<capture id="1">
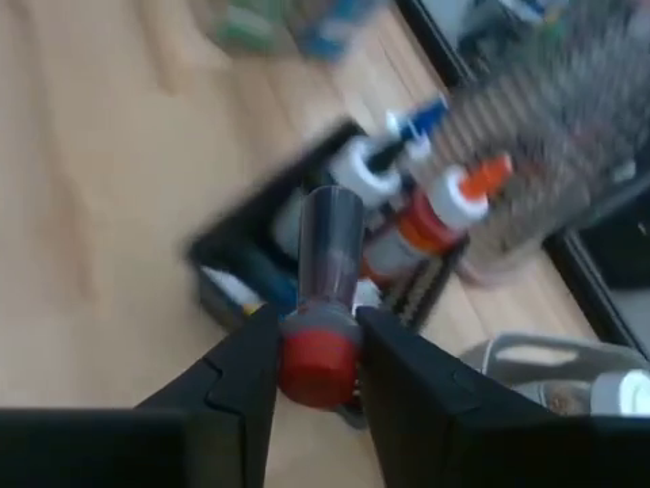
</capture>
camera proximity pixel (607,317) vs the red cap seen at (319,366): The red cap seen at (319,366)
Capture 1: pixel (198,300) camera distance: 237 millimetres
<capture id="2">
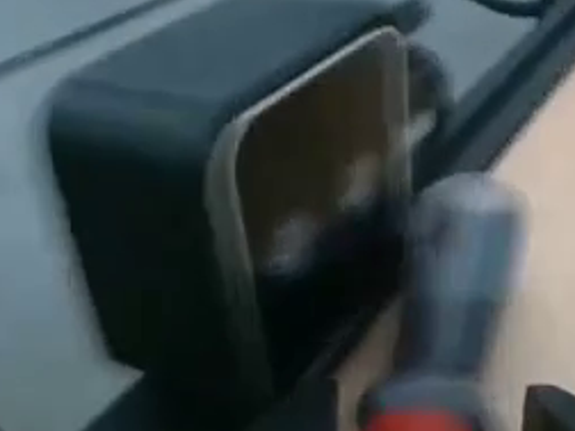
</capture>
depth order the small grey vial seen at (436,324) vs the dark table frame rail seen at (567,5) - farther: The dark table frame rail
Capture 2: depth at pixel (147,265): 91 millimetres
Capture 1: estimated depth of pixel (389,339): 85 millimetres
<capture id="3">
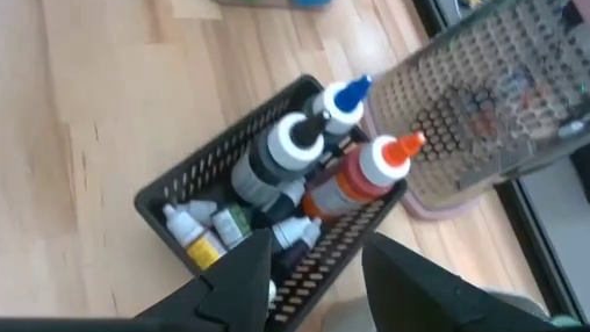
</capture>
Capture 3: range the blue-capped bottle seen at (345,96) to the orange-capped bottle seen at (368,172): 46 millimetres
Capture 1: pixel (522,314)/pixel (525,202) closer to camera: Pixel (525,202)
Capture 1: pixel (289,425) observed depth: 231 millimetres
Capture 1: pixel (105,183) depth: 239 millimetres
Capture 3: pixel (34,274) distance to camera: 209 millimetres
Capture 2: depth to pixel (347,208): 105 millimetres
